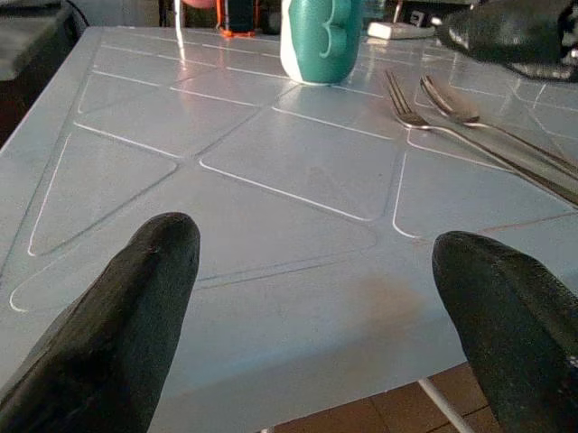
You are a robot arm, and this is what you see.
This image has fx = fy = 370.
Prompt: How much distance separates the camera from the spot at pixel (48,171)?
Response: about 0.171 meters

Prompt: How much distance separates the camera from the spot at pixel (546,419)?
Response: about 0.061 meters

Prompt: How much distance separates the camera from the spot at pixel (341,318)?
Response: about 0.107 meters

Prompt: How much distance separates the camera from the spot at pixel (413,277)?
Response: about 0.124 meters

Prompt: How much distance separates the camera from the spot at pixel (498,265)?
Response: about 0.076 meters

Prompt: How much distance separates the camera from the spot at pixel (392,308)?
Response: about 0.112 meters

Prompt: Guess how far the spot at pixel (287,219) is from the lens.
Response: about 0.149 meters

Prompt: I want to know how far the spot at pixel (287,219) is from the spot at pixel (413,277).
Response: about 0.053 meters

